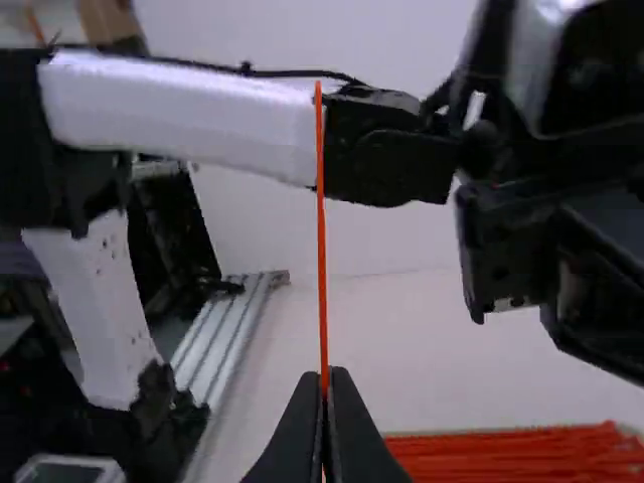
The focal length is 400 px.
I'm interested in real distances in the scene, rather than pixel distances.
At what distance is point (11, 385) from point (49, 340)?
178 millimetres

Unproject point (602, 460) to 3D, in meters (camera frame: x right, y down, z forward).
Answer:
(0.306, 0.235, 0.429)

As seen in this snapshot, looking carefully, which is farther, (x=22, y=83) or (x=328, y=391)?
(x=22, y=83)

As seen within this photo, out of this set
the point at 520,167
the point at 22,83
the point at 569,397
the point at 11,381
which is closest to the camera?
the point at 520,167

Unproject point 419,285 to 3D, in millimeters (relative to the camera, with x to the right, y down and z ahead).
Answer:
(196, 80, 809)

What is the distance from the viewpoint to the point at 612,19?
98mm

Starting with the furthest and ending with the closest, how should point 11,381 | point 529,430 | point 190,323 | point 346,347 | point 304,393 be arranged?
1. point 190,323
2. point 11,381
3. point 346,347
4. point 529,430
5. point 304,393

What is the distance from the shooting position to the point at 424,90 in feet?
2.31

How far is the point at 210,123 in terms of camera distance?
0.769ft

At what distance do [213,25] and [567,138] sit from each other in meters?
0.71

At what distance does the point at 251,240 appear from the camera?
0.87 metres

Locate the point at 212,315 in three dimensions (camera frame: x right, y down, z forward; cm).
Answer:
(-21.7, 13.6, 77.7)

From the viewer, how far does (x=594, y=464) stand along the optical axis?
0.43 m

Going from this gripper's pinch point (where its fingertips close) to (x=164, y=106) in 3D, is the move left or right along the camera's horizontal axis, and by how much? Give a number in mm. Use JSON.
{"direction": "left", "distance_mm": 96}

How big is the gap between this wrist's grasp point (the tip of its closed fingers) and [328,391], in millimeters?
17

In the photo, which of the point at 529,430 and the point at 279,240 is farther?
the point at 279,240

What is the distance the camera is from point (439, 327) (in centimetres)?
68.6

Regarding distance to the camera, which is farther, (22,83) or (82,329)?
(82,329)

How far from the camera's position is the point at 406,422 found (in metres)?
0.53

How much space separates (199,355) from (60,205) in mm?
450

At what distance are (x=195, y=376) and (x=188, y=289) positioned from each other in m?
1.66

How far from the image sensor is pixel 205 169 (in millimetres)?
807

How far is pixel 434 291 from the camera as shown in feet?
2.57

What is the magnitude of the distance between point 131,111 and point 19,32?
2854mm

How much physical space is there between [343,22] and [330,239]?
0.41m

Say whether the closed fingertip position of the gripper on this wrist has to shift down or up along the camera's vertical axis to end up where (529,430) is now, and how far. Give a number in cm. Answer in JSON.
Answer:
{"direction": "down", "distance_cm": 19.0}

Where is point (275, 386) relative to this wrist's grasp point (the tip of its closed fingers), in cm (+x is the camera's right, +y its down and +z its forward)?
(-7.7, 19.0, 53.4)
